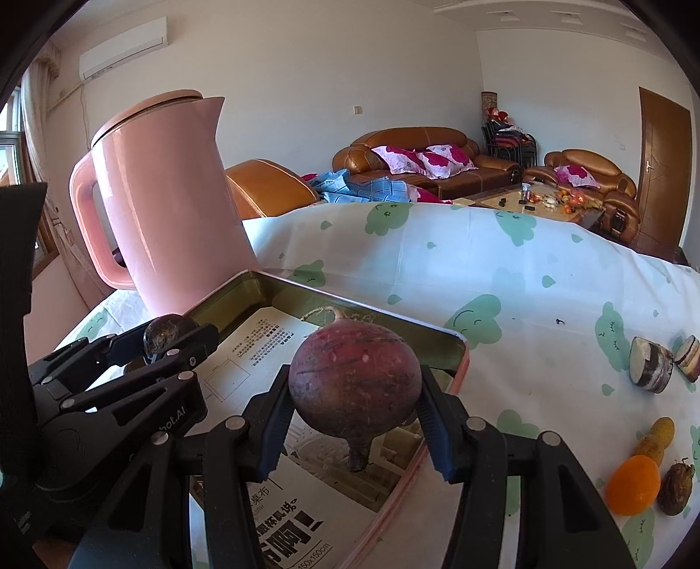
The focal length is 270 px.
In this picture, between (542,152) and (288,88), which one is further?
(542,152)

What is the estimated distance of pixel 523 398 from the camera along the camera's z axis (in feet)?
0.473

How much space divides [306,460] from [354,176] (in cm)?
228.9

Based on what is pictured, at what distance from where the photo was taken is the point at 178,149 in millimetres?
153

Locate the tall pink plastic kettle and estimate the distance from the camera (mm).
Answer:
(166, 201), 165 mm

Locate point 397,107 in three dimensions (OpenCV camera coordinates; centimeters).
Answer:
(49.1, -217.9, 241.5)

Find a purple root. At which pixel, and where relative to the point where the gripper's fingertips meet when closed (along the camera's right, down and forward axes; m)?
(355, 381), offset (-0.001, -0.011, -0.044)

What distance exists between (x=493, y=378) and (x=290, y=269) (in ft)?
0.760

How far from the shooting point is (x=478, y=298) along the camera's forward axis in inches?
8.73

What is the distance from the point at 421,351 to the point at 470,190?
96.92 inches

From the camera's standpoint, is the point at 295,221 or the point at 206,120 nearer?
the point at 206,120

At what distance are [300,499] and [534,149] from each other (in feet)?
14.308

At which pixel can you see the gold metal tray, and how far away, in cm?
[271,289], 23.3 cm

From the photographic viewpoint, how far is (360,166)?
7.040 feet

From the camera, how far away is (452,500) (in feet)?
0.346

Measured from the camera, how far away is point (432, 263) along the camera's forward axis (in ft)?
0.804

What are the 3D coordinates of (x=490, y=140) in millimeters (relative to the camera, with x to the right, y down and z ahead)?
(1963, -2304, 2986)

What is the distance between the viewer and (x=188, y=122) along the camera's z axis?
0.150 metres

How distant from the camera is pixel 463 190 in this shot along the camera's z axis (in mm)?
2090

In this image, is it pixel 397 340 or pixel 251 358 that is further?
pixel 251 358
